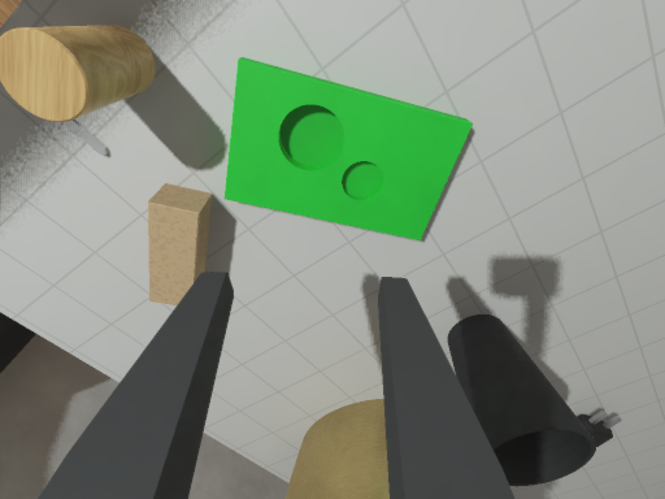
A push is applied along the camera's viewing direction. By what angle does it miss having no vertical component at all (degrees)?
57
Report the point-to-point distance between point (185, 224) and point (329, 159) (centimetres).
10.0
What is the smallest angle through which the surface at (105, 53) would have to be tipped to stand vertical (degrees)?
0
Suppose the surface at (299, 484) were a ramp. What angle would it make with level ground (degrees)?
76
